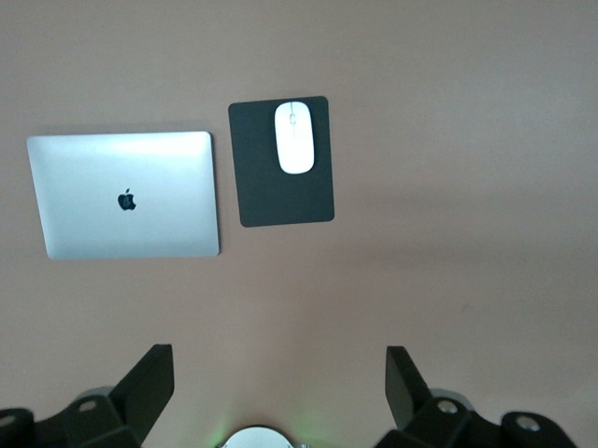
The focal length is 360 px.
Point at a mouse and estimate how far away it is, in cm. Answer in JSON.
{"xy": [293, 130], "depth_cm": 58.6}
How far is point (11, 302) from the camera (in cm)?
65.7
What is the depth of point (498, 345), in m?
0.691
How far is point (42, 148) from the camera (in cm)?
59.6
